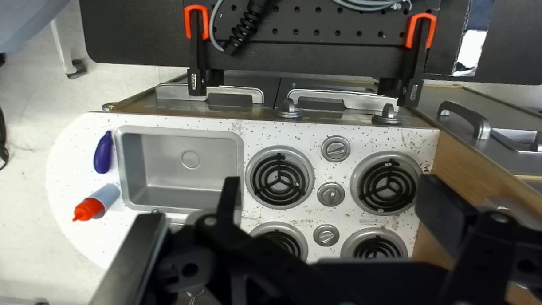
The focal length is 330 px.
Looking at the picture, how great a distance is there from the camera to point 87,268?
149.8cm

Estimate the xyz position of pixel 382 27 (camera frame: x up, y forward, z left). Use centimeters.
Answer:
(15.2, 39.4, -13.5)

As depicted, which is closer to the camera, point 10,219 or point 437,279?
point 437,279

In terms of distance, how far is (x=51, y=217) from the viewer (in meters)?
1.403

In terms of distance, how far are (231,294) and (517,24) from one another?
473 mm

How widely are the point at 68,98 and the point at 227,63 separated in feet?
3.349

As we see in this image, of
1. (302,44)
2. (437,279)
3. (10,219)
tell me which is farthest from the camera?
(10,219)

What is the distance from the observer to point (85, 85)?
116.3 cm

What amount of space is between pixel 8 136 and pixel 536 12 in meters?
1.611

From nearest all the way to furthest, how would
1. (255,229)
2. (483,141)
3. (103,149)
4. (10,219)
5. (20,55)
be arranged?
(483,141) < (103,149) < (255,229) < (20,55) < (10,219)

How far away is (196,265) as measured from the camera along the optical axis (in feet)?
0.373

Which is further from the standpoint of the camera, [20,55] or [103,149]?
[20,55]

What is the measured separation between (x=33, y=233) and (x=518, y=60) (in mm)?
1780

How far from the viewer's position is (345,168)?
607mm

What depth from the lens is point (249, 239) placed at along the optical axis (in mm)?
96

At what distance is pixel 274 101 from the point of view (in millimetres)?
716

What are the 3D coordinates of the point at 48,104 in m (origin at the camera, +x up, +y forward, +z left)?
(0.177, 1.208, 0.818)

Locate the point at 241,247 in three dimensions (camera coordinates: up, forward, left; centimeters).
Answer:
(-2.7, 9.2, 0.8)

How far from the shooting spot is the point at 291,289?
0.075 meters

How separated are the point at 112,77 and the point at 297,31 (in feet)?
3.096

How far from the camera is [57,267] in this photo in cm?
151.7

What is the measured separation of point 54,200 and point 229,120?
0.438 meters

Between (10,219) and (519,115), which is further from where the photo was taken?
(10,219)
